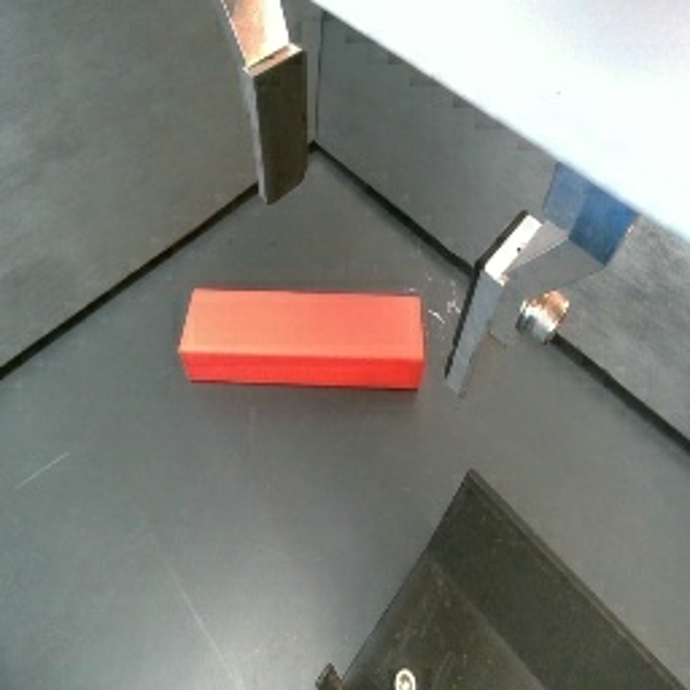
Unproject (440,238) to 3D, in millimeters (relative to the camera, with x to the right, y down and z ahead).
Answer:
(80, -64, 327)

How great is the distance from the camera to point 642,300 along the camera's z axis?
0.858ft

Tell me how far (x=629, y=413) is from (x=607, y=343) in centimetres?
3.6

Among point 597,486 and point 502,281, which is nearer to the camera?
point 502,281

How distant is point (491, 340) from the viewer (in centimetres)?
12.5

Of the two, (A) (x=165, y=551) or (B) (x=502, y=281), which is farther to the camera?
(A) (x=165, y=551)

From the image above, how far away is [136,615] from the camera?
0.212 m

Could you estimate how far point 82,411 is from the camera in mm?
267

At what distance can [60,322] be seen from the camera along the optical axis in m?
0.290

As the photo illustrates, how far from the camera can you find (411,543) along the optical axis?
0.752 ft

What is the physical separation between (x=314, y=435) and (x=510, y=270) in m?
0.170

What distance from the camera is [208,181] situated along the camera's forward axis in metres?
0.339

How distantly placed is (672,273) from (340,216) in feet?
0.752

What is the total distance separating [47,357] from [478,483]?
282 millimetres

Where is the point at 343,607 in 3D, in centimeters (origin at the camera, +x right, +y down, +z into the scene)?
(0.3, 9.9, 21.4)

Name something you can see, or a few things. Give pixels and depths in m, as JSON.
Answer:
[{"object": "fixture", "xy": [513, 607], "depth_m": 0.198}]

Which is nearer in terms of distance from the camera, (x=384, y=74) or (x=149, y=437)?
(x=149, y=437)

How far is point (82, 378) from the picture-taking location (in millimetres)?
278
